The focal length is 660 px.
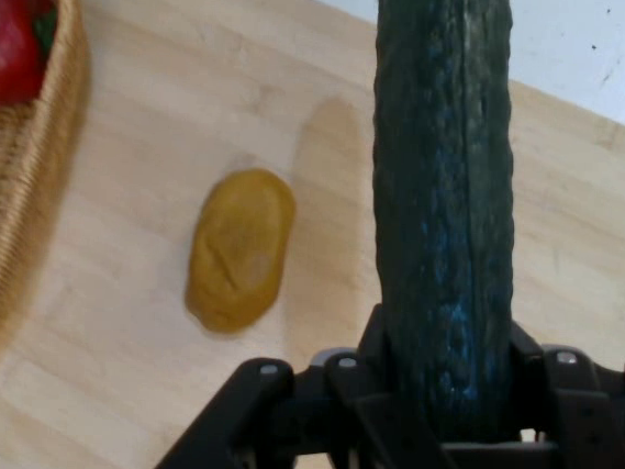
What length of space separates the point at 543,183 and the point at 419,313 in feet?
0.899

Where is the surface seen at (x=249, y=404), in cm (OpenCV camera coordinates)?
(-1.1, 3.1, 12.2)

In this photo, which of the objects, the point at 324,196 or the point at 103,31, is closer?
the point at 324,196

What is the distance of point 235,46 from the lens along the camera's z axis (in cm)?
43.4

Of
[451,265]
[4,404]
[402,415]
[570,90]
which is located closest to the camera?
[402,415]

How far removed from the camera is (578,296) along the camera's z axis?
36.9 cm

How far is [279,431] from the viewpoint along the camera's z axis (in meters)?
0.131

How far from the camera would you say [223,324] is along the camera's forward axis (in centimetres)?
35.5

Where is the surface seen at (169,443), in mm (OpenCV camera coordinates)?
(-75, 110, 355)

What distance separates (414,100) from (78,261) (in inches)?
11.56

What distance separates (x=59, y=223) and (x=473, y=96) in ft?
1.033

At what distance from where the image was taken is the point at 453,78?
5.66 inches

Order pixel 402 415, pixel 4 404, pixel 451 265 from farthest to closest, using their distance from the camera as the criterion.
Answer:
pixel 4 404 > pixel 451 265 > pixel 402 415

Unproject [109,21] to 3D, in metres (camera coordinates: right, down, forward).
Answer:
(-0.135, -0.142, 0.444)

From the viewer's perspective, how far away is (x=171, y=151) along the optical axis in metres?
0.411

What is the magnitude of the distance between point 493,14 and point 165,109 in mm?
305

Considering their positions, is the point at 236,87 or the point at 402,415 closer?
the point at 402,415

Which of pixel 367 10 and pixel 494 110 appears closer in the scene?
pixel 494 110

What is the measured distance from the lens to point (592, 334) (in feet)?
1.186

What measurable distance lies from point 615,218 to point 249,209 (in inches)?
8.20

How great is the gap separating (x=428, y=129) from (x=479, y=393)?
0.188 feet

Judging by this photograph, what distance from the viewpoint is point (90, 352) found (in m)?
0.372

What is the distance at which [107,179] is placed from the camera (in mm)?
406
